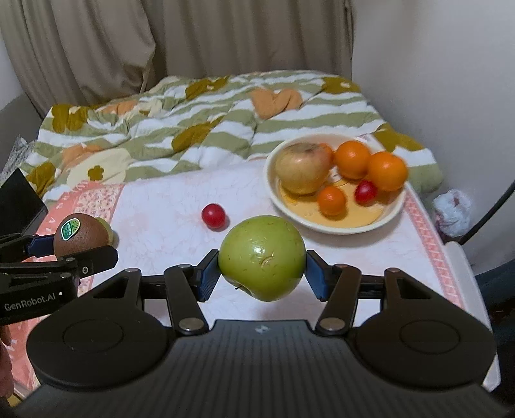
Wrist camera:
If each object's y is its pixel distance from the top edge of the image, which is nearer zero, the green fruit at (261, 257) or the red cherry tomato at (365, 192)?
the red cherry tomato
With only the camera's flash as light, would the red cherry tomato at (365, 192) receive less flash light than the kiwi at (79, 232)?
yes
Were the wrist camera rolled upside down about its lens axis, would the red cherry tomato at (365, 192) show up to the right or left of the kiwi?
left
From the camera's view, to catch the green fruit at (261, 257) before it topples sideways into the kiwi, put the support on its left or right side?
left
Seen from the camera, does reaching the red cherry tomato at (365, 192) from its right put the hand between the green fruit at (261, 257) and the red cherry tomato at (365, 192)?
no
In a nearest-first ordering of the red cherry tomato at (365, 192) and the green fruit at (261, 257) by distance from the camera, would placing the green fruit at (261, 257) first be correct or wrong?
correct
